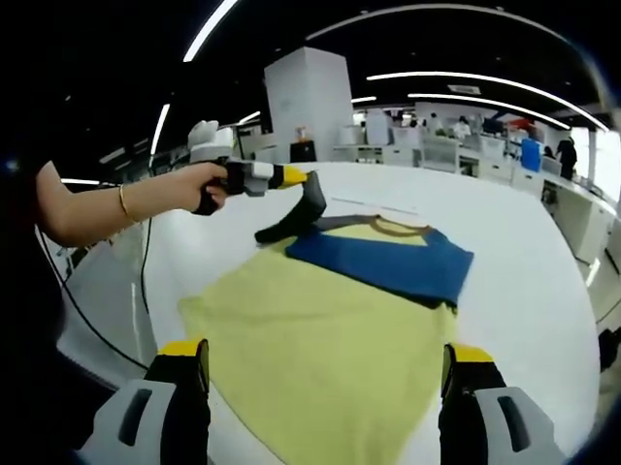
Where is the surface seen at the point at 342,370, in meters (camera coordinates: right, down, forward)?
(0.020, 0.119, 0.176)

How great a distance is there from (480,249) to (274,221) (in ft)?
1.585

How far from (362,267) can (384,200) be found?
0.326m

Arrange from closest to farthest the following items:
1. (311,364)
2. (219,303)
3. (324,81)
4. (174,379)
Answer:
(174,379) → (311,364) → (219,303) → (324,81)

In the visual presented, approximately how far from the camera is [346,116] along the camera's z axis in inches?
116.35

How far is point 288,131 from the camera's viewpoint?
2.901 metres

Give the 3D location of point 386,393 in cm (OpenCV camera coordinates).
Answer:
(5.9, 13.1, 14.6)

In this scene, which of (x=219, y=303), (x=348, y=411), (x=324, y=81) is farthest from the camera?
(x=324, y=81)

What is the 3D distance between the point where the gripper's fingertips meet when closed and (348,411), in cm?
8.8

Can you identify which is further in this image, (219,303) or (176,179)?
(219,303)

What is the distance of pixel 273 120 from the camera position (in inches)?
117.01

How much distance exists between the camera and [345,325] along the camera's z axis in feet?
0.739

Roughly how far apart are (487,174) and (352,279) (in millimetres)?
2206

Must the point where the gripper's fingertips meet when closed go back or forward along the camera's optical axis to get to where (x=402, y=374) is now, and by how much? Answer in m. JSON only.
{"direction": "forward", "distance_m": 0.032}

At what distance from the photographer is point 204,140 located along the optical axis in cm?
22.6

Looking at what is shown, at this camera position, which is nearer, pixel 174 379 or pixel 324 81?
pixel 174 379

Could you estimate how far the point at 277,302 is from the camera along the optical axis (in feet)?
0.885

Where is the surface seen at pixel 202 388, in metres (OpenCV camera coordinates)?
(-0.051, 0.060, 0.062)

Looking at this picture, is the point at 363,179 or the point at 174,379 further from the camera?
the point at 363,179

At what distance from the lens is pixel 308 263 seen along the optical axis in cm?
34.0

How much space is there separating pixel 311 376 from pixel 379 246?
241mm

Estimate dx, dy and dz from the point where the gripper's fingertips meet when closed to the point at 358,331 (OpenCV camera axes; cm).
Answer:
(3.0, 3.7, 8.6)

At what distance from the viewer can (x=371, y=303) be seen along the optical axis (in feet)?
0.809

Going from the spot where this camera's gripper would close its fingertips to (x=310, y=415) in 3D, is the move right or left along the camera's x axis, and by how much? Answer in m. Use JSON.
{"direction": "left", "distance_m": 0.021}

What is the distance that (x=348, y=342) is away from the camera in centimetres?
20.4

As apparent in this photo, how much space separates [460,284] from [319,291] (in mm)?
198

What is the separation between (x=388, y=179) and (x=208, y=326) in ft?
2.515
